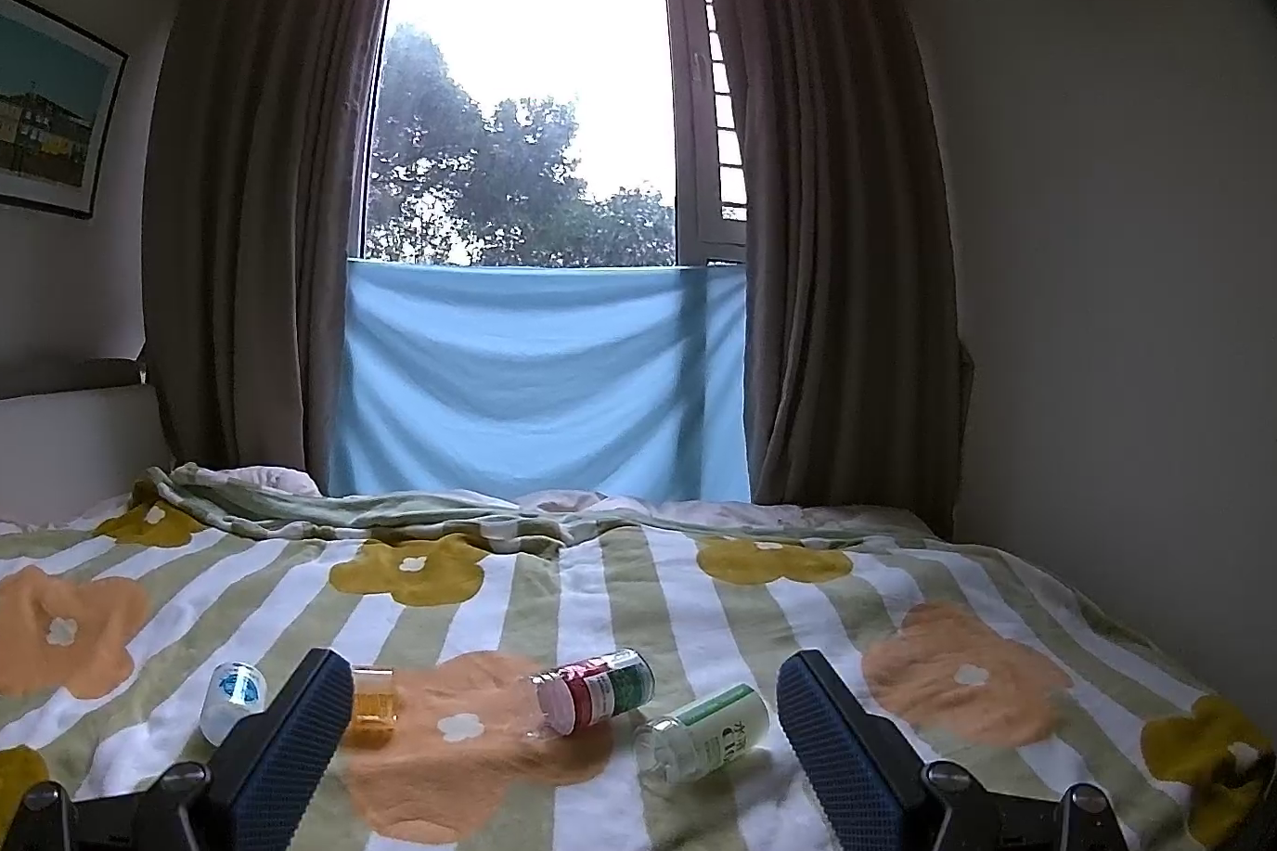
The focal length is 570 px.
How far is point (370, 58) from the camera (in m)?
1.08
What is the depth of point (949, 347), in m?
1.14
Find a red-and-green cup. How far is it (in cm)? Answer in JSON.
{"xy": [596, 692], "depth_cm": 45.9}
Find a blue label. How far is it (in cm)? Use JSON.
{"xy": [233, 701], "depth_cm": 37.9}
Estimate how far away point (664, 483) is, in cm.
139.9
